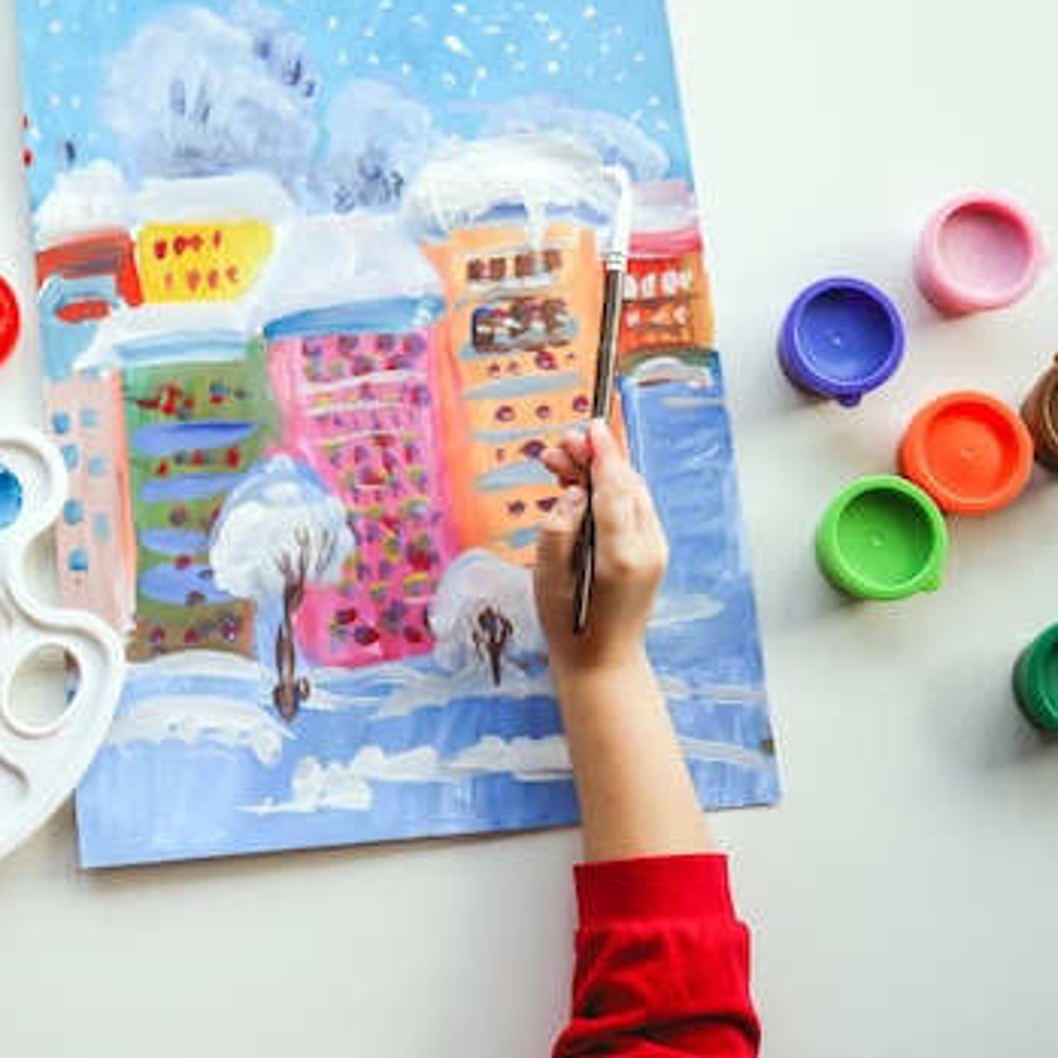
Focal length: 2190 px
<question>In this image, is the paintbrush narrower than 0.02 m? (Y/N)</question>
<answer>Y.</answer>
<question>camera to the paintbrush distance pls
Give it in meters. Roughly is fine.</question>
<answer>0.86</answer>
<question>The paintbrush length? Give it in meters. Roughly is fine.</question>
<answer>0.18</answer>
